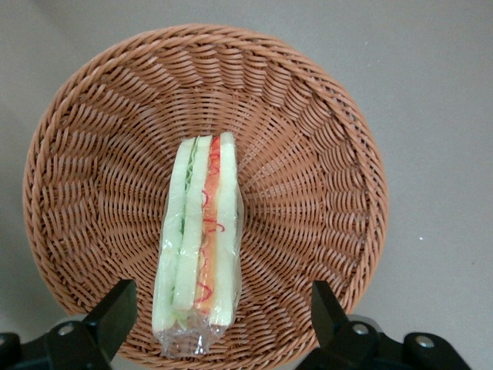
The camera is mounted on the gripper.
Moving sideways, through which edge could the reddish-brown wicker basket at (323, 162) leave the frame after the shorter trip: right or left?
right
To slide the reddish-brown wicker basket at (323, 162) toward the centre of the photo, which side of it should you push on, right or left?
right
